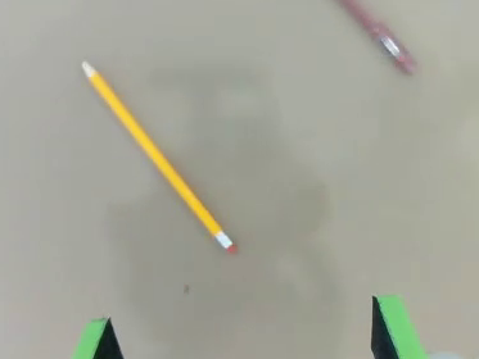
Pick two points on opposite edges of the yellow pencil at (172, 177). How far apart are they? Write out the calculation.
Physical span ≈ 18.9 cm
Edges: (82, 63), (232, 252)
Span in pixels = √((232 - 82)² + (252 - 63)²) = 241 px
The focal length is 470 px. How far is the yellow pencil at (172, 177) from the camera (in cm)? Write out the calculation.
Distance from the camera = focal length × physical span / span in pixels = 470 × 18.9 / 241 = 36.9 cm
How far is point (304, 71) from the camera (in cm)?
34.3
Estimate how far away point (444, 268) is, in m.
0.365
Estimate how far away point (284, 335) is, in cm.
37.3
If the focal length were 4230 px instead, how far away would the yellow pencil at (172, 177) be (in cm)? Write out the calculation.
Distance from the camera = focal length × physical span / span in pixels = 4230 × 18.9 / 241 = 331.7 cm
